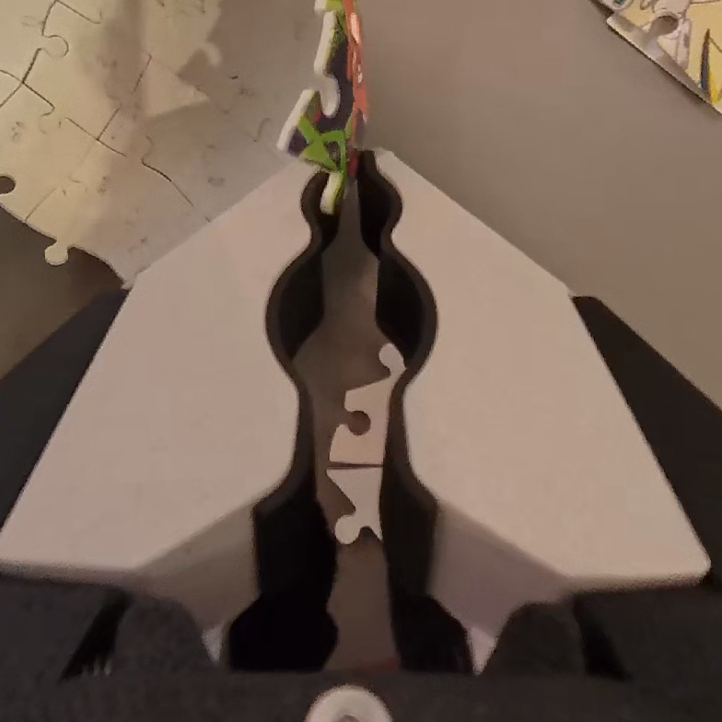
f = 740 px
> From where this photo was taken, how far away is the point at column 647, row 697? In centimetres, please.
5.8 centimetres.
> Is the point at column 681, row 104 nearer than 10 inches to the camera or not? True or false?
True.
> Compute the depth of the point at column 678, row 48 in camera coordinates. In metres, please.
0.153 metres.
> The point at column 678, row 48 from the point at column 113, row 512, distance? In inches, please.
5.8 inches.
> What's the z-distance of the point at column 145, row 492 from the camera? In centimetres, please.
7.3 centimetres.
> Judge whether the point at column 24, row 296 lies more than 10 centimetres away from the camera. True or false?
True.
